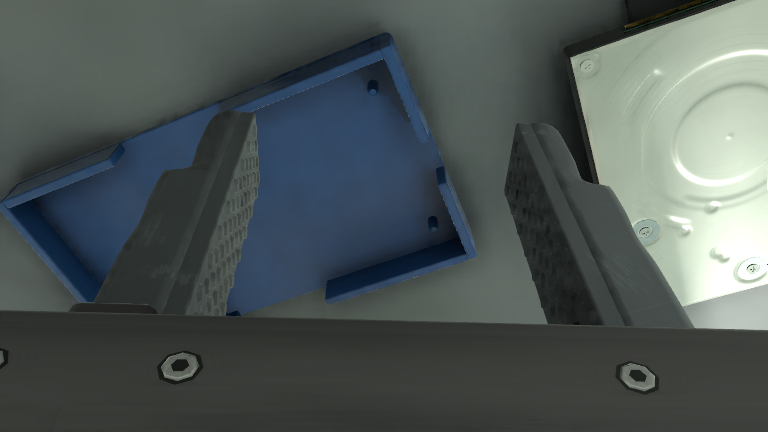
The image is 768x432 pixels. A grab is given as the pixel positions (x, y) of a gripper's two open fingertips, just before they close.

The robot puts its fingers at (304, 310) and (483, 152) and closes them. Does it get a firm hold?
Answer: Yes

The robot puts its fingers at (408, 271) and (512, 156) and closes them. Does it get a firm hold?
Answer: No

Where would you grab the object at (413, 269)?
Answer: [[346, 209], [486, 300]]

